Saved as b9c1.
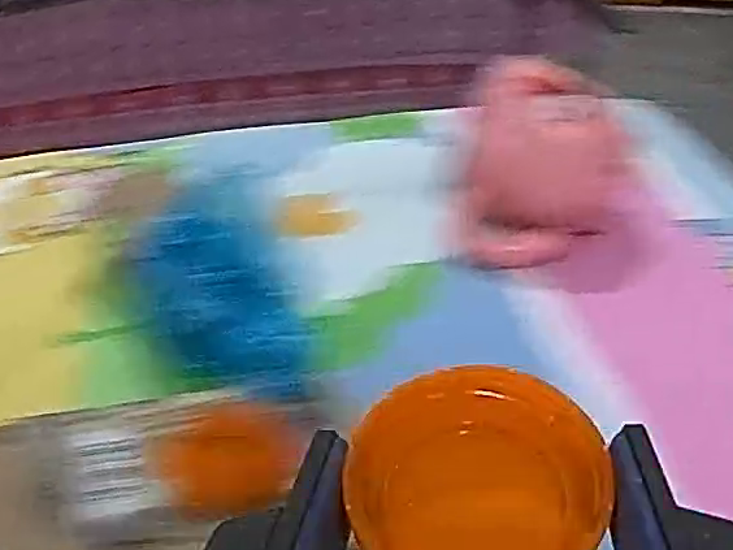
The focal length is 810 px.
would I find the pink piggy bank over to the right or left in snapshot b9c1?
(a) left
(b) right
b
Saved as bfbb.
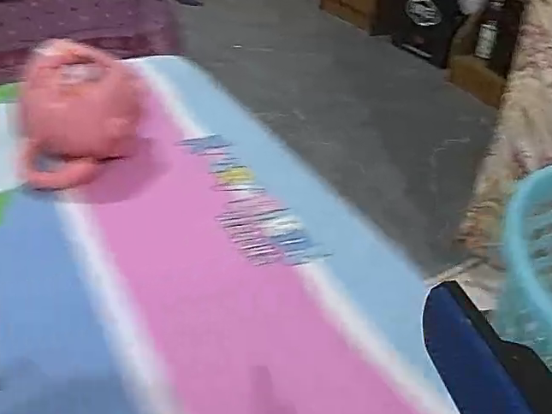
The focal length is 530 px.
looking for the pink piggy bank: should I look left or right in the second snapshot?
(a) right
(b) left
b
